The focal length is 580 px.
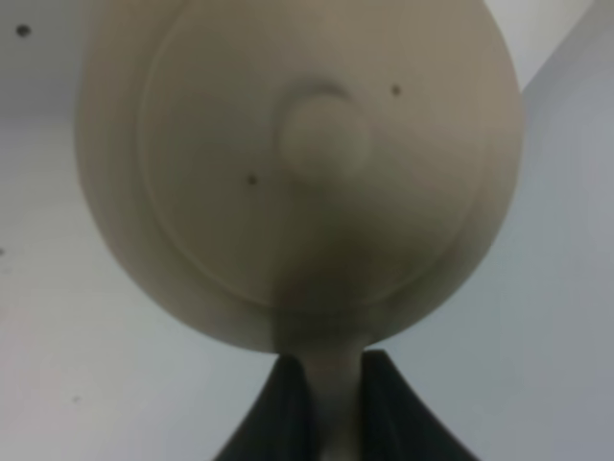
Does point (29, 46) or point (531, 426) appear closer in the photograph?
point (29, 46)

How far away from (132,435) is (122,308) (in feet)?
0.538

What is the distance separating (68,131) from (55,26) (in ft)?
0.130

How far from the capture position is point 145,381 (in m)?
0.381

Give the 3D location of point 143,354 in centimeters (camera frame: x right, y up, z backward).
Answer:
(-10.0, -7.5, -35.5)

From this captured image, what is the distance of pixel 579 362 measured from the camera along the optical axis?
1.667 ft

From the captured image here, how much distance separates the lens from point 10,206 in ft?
0.690

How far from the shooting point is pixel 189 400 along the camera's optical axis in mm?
447

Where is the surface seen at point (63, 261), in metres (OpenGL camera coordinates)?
(-0.104, -0.013, -0.250)

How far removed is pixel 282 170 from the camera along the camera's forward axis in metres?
0.181

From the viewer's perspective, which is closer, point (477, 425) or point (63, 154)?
point (63, 154)

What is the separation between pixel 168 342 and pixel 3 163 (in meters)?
0.194

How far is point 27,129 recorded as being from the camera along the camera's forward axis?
192 mm

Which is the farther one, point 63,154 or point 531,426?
point 531,426

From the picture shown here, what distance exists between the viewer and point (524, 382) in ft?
1.677

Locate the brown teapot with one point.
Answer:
[298, 163]

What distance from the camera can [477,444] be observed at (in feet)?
1.786
